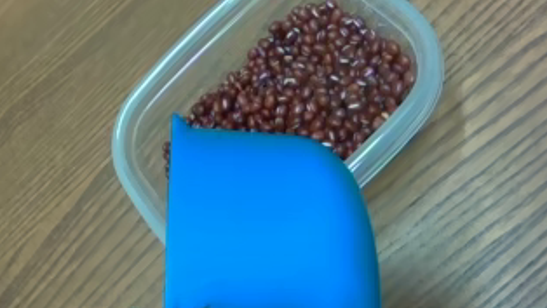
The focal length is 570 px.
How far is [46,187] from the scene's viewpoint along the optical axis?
38.3 centimetres

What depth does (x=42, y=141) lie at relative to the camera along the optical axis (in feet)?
1.295

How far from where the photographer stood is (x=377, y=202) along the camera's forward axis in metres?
0.317

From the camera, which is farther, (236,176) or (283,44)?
(283,44)

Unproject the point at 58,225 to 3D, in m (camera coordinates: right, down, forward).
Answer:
(-0.148, 0.049, 0.372)

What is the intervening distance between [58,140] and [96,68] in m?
0.059

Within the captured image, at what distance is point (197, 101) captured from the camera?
0.320 m

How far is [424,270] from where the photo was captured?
30.1 cm

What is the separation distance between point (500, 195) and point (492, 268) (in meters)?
0.036

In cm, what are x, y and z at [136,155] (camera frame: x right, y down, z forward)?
(-7.3, 0.1, 29.4)

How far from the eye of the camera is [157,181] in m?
0.297

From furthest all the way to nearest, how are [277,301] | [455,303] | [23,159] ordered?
[23,159]
[455,303]
[277,301]

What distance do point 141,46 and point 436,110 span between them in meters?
0.199

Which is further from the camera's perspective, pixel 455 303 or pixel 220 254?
pixel 455 303

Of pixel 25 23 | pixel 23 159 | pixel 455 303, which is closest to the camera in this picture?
pixel 455 303

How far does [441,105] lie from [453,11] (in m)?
0.055

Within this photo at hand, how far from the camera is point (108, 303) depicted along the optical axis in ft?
1.133

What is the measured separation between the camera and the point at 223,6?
29.4 cm

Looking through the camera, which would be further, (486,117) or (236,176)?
(486,117)

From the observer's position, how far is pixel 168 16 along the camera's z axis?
390mm

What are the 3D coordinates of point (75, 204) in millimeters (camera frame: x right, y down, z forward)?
(-135, 35, 372)

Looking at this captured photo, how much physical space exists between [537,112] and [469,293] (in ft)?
0.317

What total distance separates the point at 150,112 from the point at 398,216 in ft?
0.466
